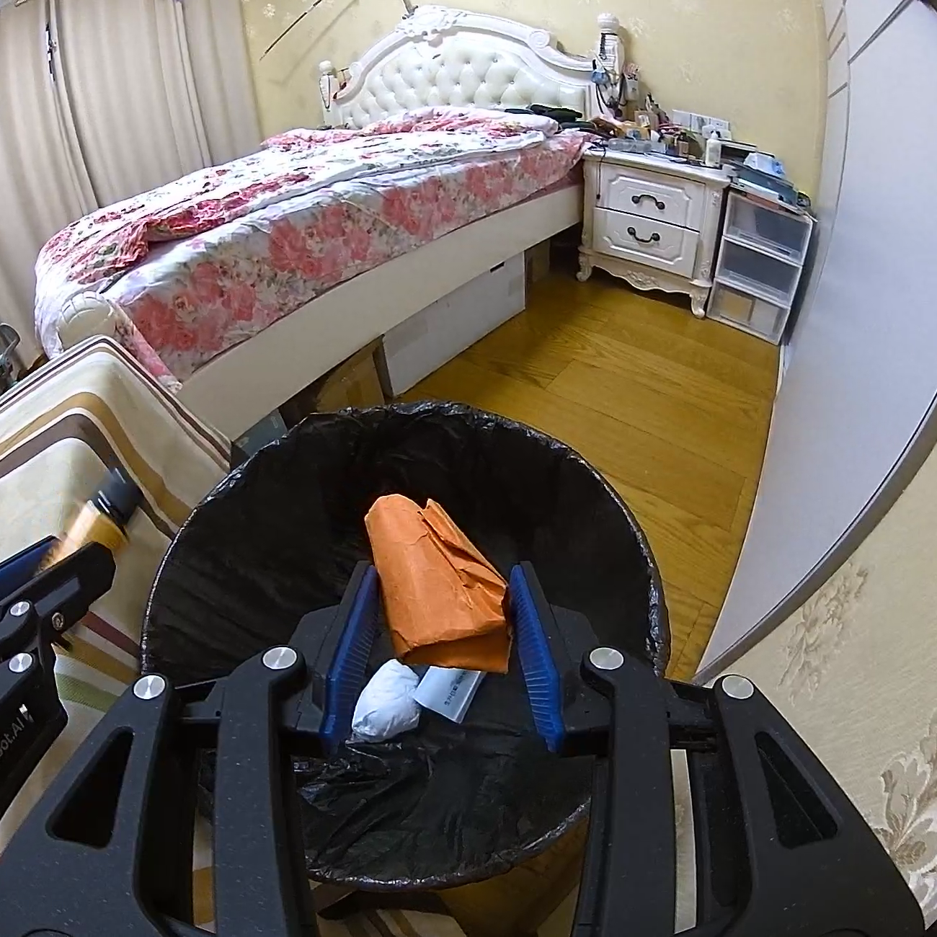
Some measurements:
> Guess how far the orange paper seen at (442, 590) is from the lens. Use cm. Format: JSON
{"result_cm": 10.5}
> Guess how far the nightstand seen at (650, 212) is from the lens. Use cm. Format: JSON
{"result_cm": 124.1}
> Let me know whether the orange paper seen at (442, 590) exceeds 1.9 centimetres in width. Format: JSON
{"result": true}
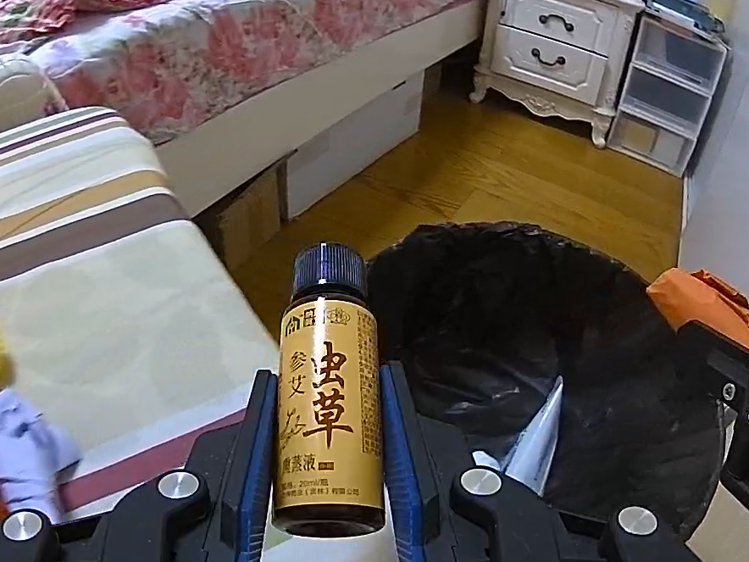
> Guess how far the orange plastic bag seen at (685, 297) is from the lens. Use cm. Format: JSON
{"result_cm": 14.9}
> Guess how far the yellow label seen at (327, 358) is from the lens. Use cm. Format: JSON
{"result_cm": 10.8}
> Let me know whether the yellow label seen at (327, 358) exceeds 4 centimetres in width. Format: JSON
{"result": false}
